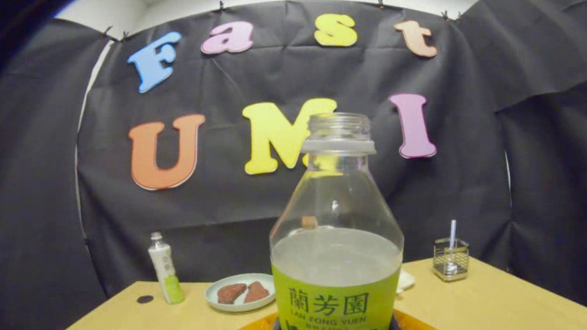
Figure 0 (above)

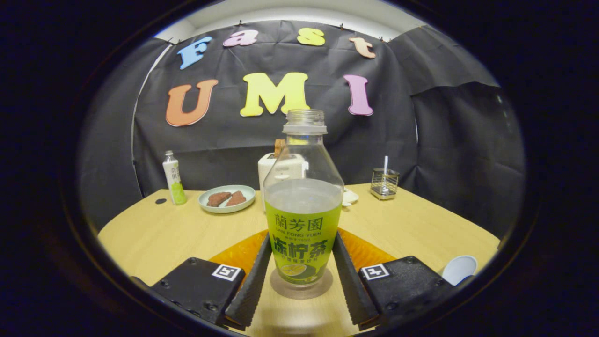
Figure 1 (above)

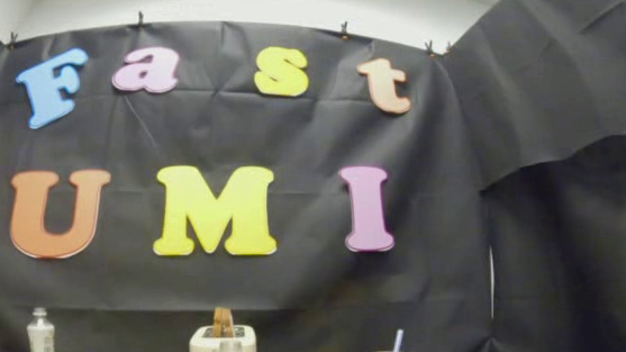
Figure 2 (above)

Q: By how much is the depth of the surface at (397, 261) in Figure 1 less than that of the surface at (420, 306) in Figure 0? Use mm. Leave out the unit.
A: 309
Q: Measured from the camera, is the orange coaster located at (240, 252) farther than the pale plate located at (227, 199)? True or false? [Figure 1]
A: False.
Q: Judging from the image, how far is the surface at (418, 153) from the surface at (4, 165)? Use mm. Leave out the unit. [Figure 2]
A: 1330
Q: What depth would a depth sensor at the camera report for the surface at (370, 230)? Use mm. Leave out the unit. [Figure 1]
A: 291
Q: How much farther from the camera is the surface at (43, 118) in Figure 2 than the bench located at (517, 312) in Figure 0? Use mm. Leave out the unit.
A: 690
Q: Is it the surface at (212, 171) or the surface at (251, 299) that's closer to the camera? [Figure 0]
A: surface at (251, 299)
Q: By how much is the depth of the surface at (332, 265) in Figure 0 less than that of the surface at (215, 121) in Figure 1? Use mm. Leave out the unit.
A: 493
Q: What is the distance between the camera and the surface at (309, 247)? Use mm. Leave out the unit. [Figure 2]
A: 1004
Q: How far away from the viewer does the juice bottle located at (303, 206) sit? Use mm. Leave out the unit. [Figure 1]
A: 91
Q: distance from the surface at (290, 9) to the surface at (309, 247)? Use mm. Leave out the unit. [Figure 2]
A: 1114
